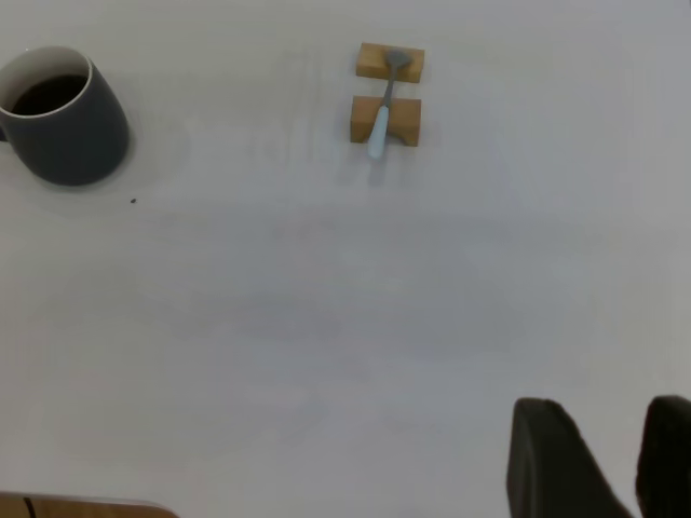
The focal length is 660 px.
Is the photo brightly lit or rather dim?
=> The photo is rather dim, with soft, muted light.
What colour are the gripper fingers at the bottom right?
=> The gripper fingers are black.
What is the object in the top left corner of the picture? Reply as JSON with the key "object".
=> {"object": "mug"}
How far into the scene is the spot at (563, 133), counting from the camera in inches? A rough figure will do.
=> Around 23 inches
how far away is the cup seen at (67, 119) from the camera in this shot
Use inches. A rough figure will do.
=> Around 20 inches
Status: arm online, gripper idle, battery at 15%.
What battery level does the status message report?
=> The status message reports a battery level of 15%.
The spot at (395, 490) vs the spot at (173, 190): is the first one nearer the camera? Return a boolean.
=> True
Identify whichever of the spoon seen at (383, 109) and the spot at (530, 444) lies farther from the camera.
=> The spoon seen at (383, 109)
